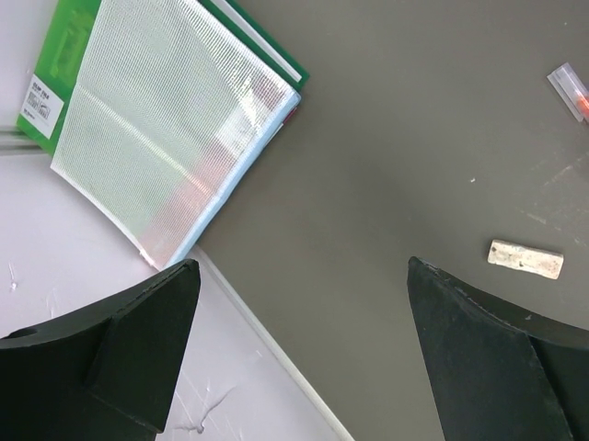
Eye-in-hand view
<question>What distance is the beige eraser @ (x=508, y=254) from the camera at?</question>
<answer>31.0 cm</answer>
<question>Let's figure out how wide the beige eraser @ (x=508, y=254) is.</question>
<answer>2.1 cm</answer>
